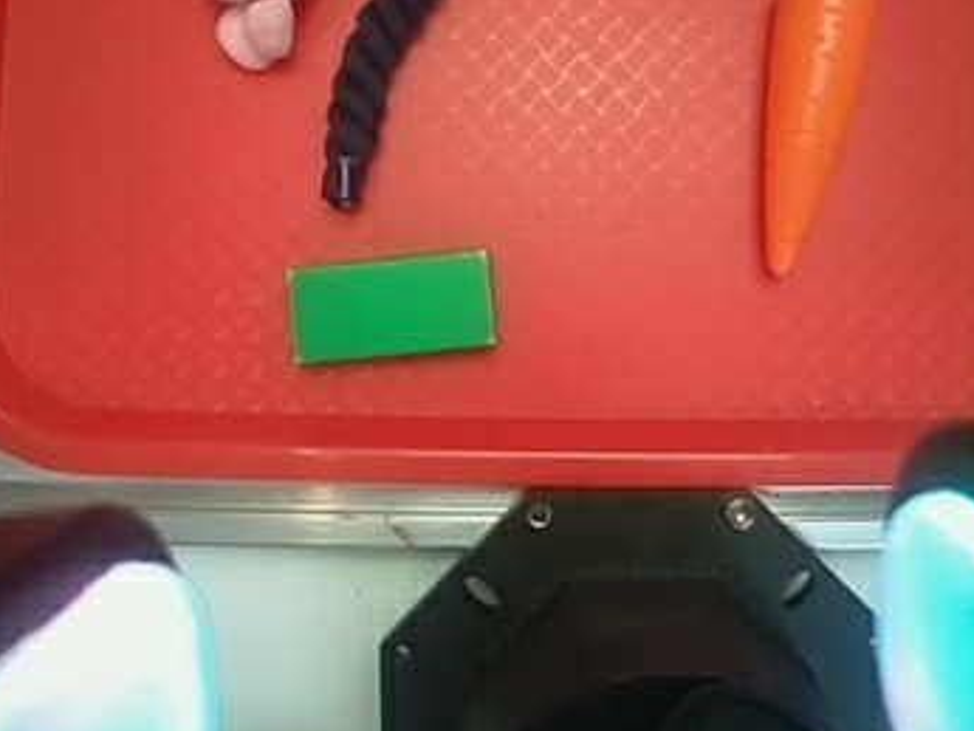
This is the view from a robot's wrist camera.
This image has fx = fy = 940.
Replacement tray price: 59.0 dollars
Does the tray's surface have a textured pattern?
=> Yes, it does.
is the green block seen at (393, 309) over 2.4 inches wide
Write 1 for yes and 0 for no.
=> 0
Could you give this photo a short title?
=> Assorted objects on a red tray
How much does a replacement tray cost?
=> 59.0 dollars
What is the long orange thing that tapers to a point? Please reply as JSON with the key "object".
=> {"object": "carrot"}
